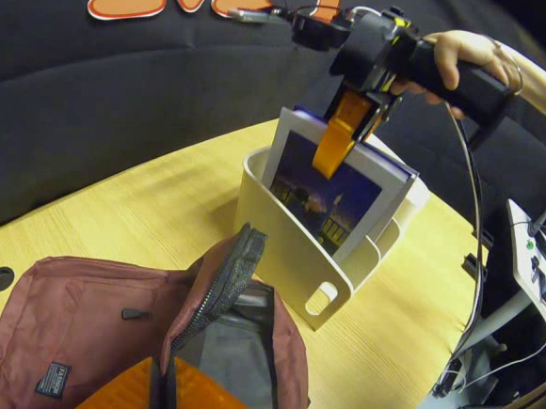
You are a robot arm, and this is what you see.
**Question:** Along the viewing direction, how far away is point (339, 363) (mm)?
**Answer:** 401 millimetres.

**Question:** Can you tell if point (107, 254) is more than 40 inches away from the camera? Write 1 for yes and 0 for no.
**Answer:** 0

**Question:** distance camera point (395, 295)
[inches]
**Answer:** 20.8 inches.

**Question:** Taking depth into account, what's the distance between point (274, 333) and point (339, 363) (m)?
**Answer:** 0.137 metres.

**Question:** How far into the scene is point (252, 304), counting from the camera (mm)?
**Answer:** 380 millimetres.

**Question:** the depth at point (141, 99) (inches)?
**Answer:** 18.8 inches.

